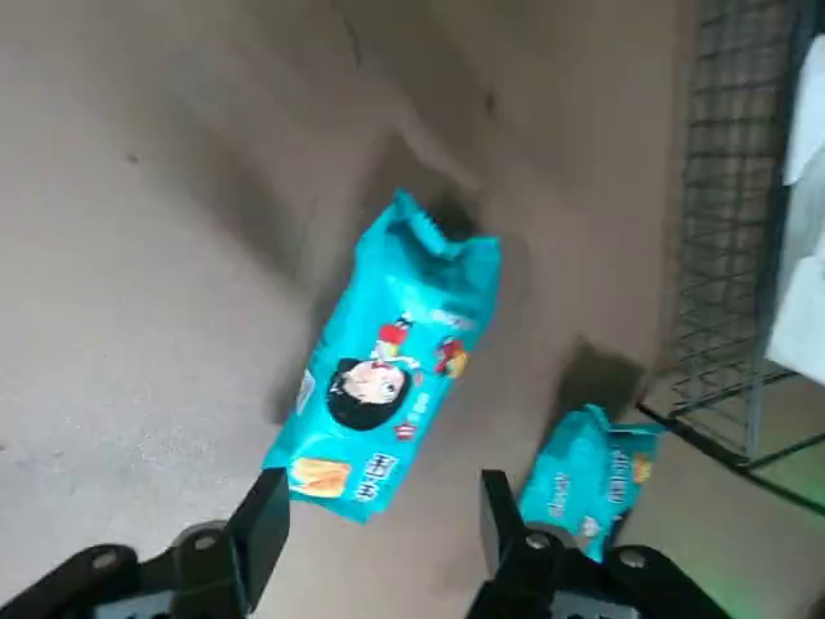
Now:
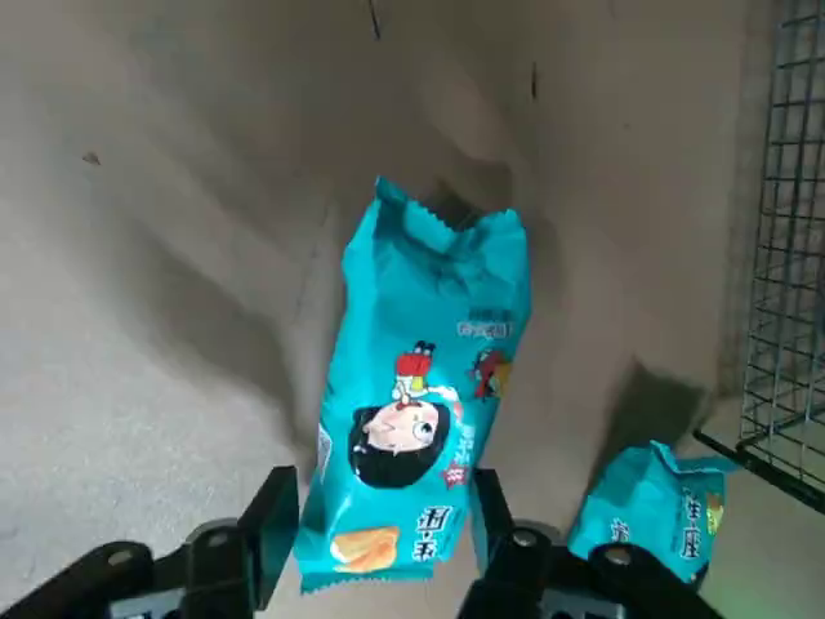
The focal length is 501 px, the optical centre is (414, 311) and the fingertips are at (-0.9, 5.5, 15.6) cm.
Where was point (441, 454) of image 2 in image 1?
[397, 412]
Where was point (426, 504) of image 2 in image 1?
[376, 451]
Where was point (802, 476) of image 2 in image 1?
[718, 439]
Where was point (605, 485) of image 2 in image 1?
[552, 444]
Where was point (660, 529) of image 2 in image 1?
[590, 478]
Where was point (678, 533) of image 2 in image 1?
[605, 481]
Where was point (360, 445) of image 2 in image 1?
[336, 387]
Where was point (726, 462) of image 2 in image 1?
[657, 426]
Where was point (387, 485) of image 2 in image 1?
[350, 426]
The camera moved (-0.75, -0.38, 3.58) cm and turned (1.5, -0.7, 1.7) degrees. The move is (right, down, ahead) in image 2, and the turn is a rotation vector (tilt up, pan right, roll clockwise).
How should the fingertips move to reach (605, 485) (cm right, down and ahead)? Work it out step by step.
In image 1: (552, 444)
Lens distortion: small
Without the rotation = (552, 444) rotated by (-1.5, 0.7, -1.7) degrees = (564, 454)
Parallax in x = 564 - 605 = -41 px
Pixels from centre = 564 - 414 = 150 px
Depth = (focal length × move right - pixels from centre × move ahead) / parallax = (501 × (-0.75) - 150 × 3.58) / (-41) = (-375.75 - 537) / (-41) = -912.75 / (-41) = 22.3 cm
Right of the camera = (x - centre x) × depth / focal length = (605 - 414) × 22.3 / 501 = 8.5 cm
Down from the camera = (y - centre y) × depth / focal length = (485 - 311) × 22.3 / 501 = 7.7 cm
Offset = (right, down, depth) - fingertips = (8.5, 7.7, 22.3) - (-0.9, 5.5, 15.6) = (9.4, 2.2, 6.7) cm
Between the fingers? no
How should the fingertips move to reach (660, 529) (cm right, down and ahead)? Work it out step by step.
In image 1: (590, 478)
Lens distortion: small
Without the rotation = (590, 478) rotated by (-1.5, 0.7, -1.7) degrees = (604, 488)
Parallax in x = 604 - 660 = -56 px
Pixels from centre = 604 - 414 = 190 px
Depth = (focal length × move right - pixels from centre × move ahead) / parallax = (501 × (-0.75) - 190 × 3.58) / (-56) = (-375.75 - 680.2) / (-56) = -1055.95 / (-56) = 18.9 cm
Right of the camera = (x - centre x) × depth / focal length = (660 - 414) × 18.9 / 501 = 9.3 cm
Down from the camera = (y - centre y) × depth / focal length = (529 - 311) × 18.9 / 501 = 8.2 cm
Offset = (right, down, depth) - fingertips = (9.3, 8.2, 18.9) - (-0.9, 5.5, 15.6) = (10.2, 2.7, 3.3) cm
Between the fingers? no
